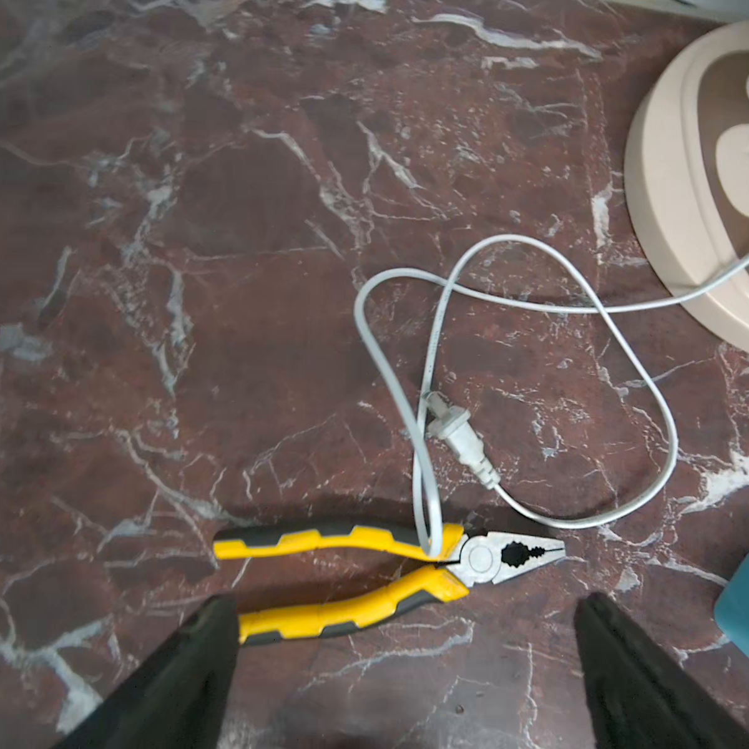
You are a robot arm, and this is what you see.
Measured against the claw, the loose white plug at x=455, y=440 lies right.
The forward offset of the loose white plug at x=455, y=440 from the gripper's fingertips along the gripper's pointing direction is 4.5 inches.
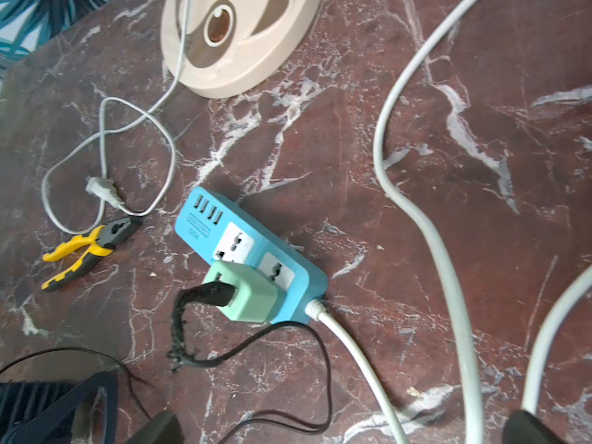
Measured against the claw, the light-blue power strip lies left.
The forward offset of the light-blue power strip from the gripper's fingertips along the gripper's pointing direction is 7.4 inches.
